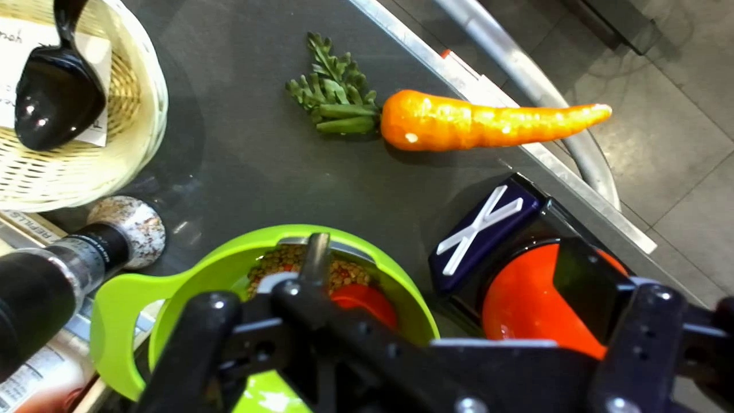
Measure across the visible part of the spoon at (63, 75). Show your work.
Actual size ≈ 4.8 cm
Edges: (21, 75), (97, 75)
Size in the image = 97 − 21 = 76 px
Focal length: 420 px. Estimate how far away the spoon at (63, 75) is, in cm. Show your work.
Depth = focal length × actual size ÷ size in the image = 420 × 4.8 ÷ 76 = 26.5 cm
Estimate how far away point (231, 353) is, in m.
0.10
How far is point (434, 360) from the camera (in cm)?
8.1
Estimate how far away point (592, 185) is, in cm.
40.3
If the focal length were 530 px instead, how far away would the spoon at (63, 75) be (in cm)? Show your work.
Depth = focal length × actual size ÷ size in the image = 530 × 4.8 ÷ 76 = 33.5 cm
